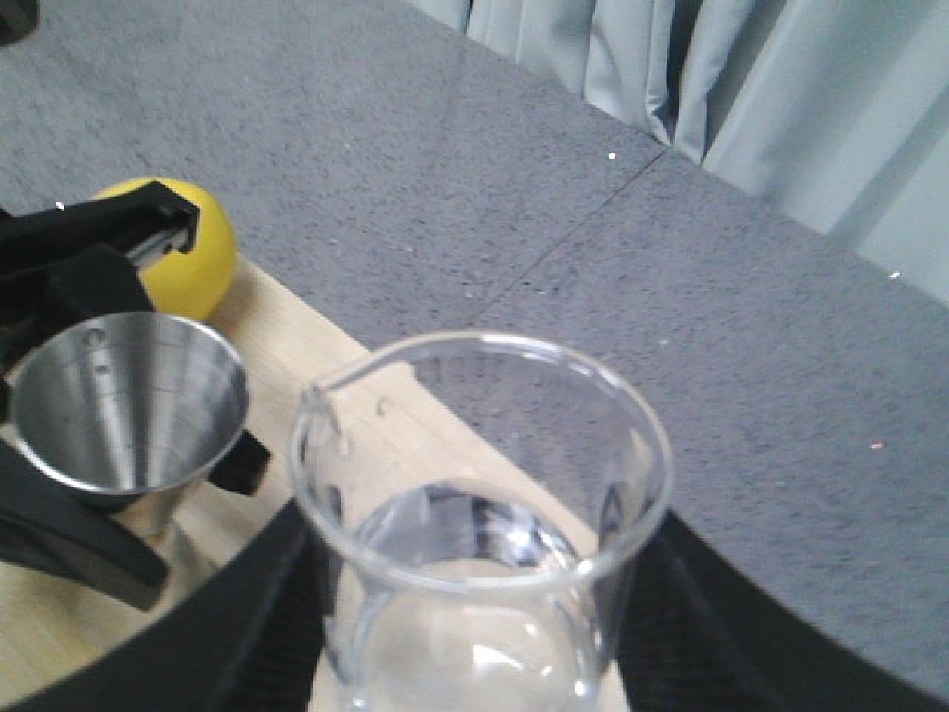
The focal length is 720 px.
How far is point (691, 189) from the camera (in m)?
0.53
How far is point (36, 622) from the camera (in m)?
0.24
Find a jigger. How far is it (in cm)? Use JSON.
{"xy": [129, 404], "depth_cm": 16.9}
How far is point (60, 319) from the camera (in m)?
0.18
